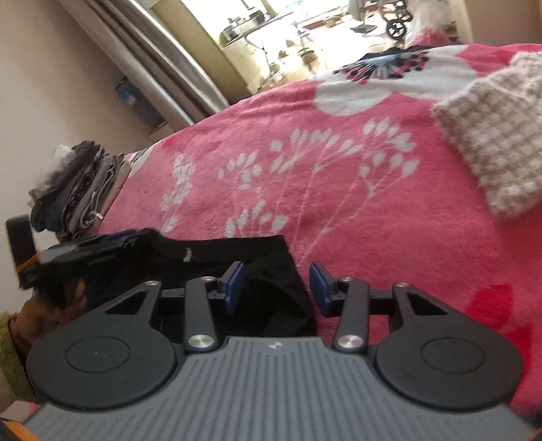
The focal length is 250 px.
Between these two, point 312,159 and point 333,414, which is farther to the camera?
point 312,159

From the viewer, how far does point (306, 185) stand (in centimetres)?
22.0

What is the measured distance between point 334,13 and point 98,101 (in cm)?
236.7

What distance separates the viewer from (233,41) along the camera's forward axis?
1.450 metres

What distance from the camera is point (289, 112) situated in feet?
0.993

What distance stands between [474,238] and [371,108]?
16.6cm

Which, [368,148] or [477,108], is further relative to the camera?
[368,148]

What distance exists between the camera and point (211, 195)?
287mm

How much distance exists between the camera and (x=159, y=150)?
51.5cm

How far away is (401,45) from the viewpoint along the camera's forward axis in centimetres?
124.1

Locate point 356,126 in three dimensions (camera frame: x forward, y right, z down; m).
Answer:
(0.228, 0.078, -0.085)

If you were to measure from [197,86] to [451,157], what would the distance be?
1.573m

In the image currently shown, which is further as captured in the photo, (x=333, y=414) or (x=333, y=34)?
(x=333, y=34)

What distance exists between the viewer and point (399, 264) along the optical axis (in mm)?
143

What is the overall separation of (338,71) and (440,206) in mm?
247

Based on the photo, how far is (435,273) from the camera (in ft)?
0.419

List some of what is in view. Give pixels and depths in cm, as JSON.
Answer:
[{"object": "black knit garment", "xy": [271, 257], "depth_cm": 18.4}]

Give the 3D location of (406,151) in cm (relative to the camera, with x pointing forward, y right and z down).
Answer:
(18.3, 10.5, -5.0)
